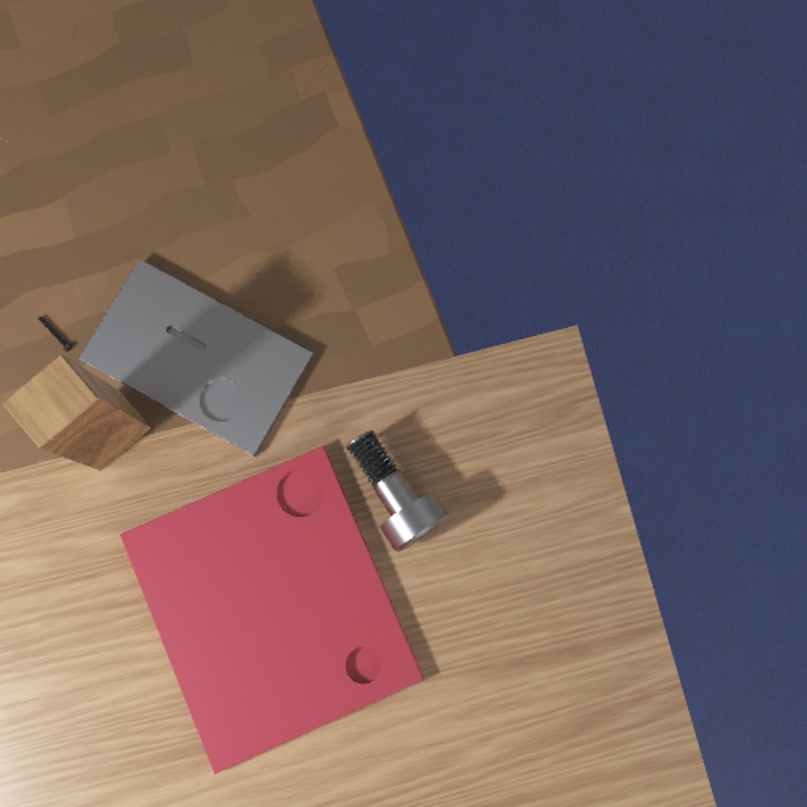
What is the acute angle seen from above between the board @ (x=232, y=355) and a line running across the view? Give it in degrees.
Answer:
29
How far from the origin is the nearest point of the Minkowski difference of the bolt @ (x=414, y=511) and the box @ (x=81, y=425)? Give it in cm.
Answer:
12.1
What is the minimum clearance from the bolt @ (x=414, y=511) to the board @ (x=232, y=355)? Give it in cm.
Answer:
4.9
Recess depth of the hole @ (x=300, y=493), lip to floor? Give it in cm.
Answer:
0.4
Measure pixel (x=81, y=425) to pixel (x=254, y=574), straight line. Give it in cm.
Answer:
13.7
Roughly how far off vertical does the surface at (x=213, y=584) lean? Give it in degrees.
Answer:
90
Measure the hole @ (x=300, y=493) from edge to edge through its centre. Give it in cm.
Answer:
2.9
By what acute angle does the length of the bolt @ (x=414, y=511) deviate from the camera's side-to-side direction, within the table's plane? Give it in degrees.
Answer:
56
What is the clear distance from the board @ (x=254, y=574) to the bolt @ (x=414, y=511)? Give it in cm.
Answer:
1.3
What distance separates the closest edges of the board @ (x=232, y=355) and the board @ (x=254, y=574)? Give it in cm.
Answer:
1.1
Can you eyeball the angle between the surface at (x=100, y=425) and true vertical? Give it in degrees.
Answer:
0
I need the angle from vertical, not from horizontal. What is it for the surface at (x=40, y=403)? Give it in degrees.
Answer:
90
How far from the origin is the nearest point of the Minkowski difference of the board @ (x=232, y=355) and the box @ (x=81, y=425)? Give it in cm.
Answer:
0.5
